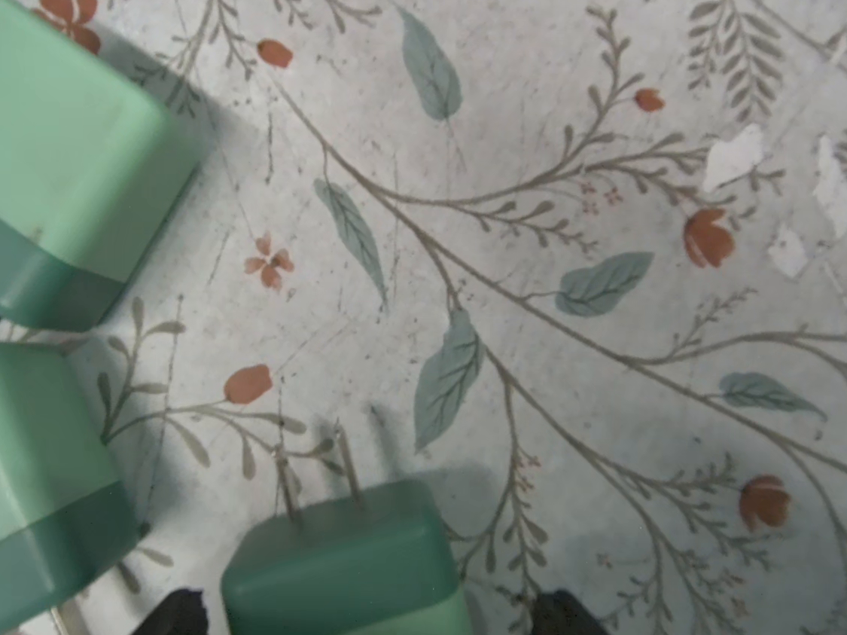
For the gripper to move toward the floral table cover at column 690, row 355, is the correct image-space direction up or down?

up

Looking at this wrist camera image, in which direction, left or right, would the floral table cover at column 690, row 355 have to be shifted to sit in line with the gripper?

left

Determine whether a 0.69 in forward translation of the gripper moves the fingertips beyond the point level with the floral table cover at column 690, row 355. (yes/no)

No

